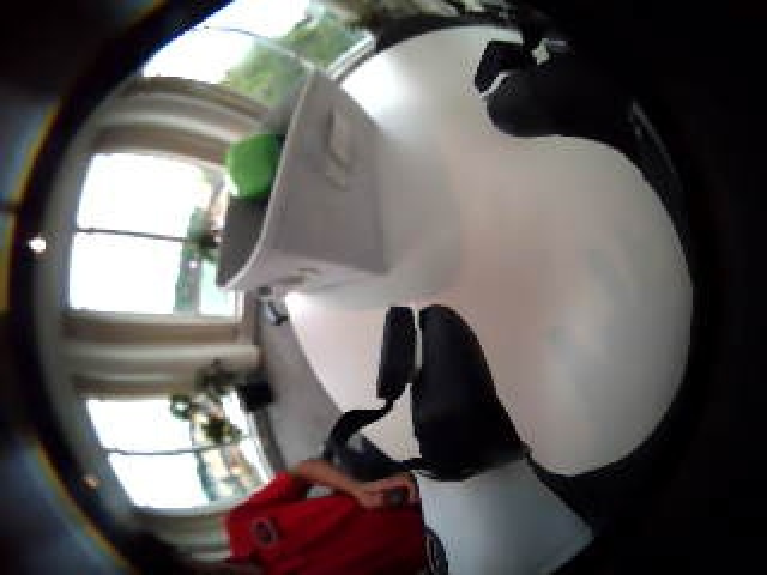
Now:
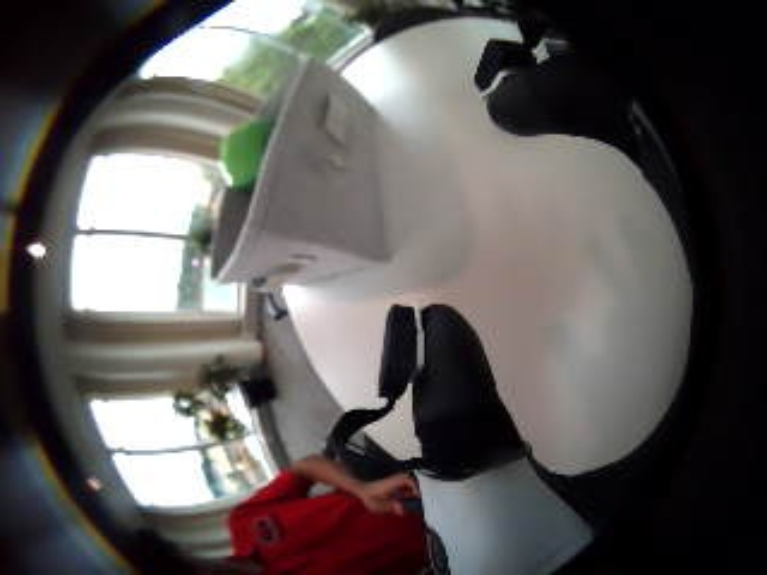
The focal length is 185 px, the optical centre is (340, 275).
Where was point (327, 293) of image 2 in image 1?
[327, 300]
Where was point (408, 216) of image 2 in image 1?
[406, 231]
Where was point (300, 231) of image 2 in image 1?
[308, 247]
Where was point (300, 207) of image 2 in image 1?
[308, 224]
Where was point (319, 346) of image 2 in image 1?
[321, 350]
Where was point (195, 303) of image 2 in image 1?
[193, 305]
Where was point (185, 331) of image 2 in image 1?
[183, 334]
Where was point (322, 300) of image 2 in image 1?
[322, 306]
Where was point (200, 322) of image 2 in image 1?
[198, 325]
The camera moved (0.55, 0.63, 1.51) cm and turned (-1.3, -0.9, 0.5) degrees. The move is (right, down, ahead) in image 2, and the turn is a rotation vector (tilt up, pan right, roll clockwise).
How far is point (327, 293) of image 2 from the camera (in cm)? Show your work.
In image 1: (327, 300)
Lens distortion: small
Corrected for the turn = (327, 300) rotated by (1.3, 0.9, -0.5) degrees = (330, 296)
Shift in x = 330 − 327 = 3 px, too small to triangulate
Estimated depth ≈ 27.0 cm
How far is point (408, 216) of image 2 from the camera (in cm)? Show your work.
In image 1: (406, 231)
Lens distortion: small
Corrected for the turn = (406, 231) rotated by (1.3, 0.9, -0.5) degrees = (409, 226)
Shift in y = 226 − 216 = 10 px
Pixels from centre = 226 − 275 = -49 px
Depth = (focal length × move down − pixels from centre × move ahead) ÷ shift = (185 × 0.63 − (-49) × 1.51) ÷ 10 = (116.55 − (-73.99)) ÷ 10 = 190.54 ÷ 10 = 19.1 cm
